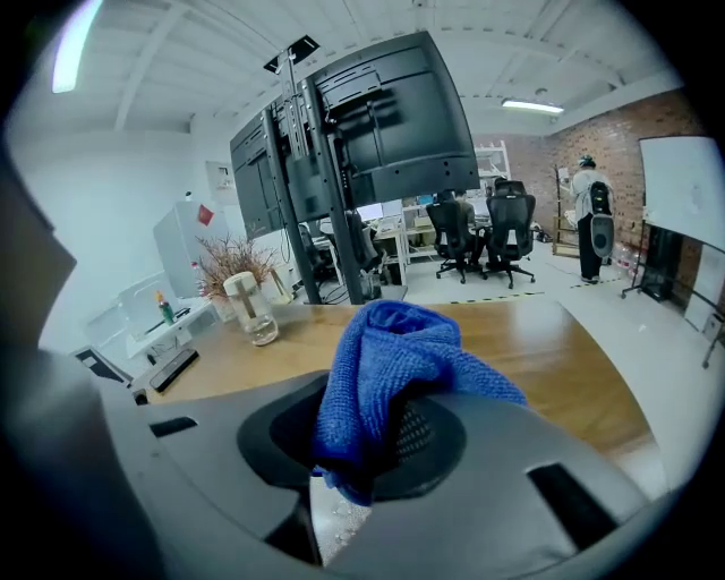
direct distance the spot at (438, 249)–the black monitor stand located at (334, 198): 1.83 m
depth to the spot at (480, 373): 0.07 m
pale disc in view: False
